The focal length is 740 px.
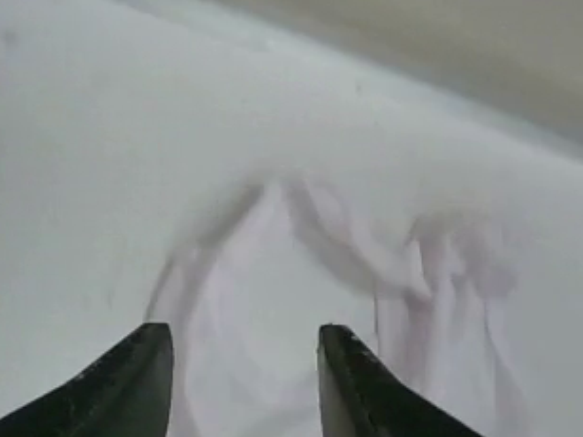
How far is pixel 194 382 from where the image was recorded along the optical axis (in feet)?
1.20

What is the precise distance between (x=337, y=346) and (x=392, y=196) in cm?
34.7

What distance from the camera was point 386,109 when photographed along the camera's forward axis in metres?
0.49

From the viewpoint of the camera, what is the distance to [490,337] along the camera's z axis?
468 mm

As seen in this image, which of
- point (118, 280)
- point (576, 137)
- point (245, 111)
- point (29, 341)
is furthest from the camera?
point (576, 137)

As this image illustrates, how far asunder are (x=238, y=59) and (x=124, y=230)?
0.442ft

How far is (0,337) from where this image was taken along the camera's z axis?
1.085ft

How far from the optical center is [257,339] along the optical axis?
39.1 centimetres

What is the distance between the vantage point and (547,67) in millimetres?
513

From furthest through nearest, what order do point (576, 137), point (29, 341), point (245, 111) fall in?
point (576, 137) → point (245, 111) → point (29, 341)

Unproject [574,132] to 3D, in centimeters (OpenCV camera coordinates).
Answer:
(21.3, -6.5, 57.0)

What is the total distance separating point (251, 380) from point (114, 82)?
176 millimetres

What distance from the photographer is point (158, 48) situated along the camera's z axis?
42.4cm

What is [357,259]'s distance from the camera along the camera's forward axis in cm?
43.9

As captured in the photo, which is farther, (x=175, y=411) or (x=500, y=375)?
(x=500, y=375)

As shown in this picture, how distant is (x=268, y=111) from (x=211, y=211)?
7.8cm

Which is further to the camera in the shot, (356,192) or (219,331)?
(356,192)

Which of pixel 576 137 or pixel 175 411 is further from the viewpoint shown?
pixel 576 137

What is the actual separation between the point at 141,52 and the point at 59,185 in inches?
3.78

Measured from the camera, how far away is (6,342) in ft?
1.09

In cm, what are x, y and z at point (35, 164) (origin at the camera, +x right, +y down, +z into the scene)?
(-12.8, -2.7, 36.6)

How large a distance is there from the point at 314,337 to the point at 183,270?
82mm

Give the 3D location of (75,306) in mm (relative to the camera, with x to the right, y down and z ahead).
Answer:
(-104, 43, 351)
